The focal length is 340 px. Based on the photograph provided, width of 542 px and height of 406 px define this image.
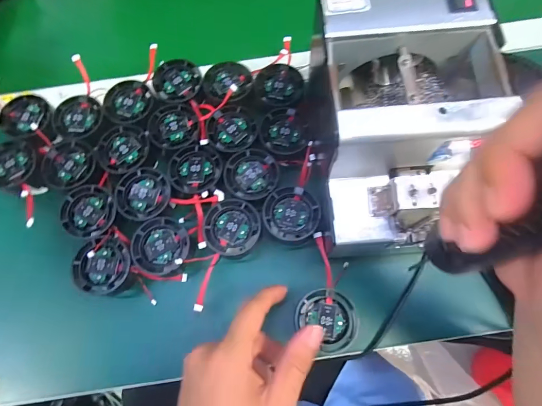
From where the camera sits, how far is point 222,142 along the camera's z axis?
350 mm

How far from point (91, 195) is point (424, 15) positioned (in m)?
0.32

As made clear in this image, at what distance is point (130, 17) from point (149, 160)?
1929 millimetres

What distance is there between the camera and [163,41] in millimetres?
2012

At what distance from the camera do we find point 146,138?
34.8 cm

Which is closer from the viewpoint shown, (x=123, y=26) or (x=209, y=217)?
(x=209, y=217)

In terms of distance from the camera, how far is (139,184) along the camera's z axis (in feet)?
1.11

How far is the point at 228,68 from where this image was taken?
0.37 m

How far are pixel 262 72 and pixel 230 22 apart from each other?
1914 millimetres

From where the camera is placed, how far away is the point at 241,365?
0.24 metres

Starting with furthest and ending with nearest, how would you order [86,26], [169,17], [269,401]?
[169,17], [86,26], [269,401]

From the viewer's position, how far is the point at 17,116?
36.4 centimetres

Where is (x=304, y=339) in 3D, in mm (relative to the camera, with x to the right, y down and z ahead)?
(25, 99, 250)

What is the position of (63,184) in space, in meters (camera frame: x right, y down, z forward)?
(-0.203, -0.018, 0.336)

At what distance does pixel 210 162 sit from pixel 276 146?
68 millimetres

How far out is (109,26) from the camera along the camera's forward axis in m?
1.85

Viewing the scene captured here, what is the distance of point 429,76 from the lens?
298 millimetres

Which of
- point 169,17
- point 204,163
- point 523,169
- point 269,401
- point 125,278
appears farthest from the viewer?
point 169,17

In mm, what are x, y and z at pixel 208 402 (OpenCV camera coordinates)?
(-42, 133, 230)

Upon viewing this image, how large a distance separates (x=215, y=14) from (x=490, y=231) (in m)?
2.20

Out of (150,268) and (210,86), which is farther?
(210,86)

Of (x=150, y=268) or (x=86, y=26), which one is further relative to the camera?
(x=86, y=26)
